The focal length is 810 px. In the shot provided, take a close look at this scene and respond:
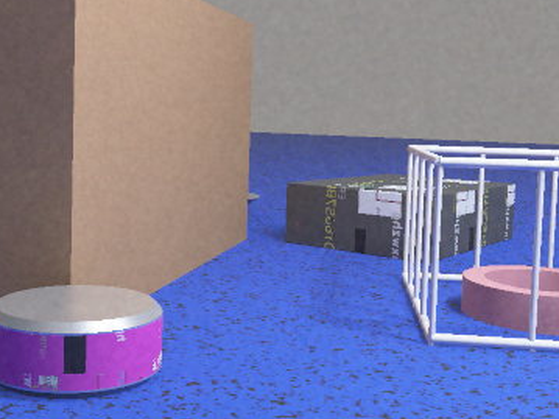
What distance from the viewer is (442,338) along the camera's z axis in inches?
18.75

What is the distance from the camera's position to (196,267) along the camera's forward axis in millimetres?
681

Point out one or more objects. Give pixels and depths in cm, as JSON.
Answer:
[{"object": "can", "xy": [73, 341], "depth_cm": 35.8}, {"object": "box", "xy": [380, 215], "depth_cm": 76.6}]

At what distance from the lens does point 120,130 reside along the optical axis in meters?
0.51

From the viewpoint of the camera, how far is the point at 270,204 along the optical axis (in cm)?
116.5

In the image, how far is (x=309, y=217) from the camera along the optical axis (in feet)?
2.66

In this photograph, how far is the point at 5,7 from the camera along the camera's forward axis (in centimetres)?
44.2

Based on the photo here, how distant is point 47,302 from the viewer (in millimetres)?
393

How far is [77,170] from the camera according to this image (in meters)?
0.45
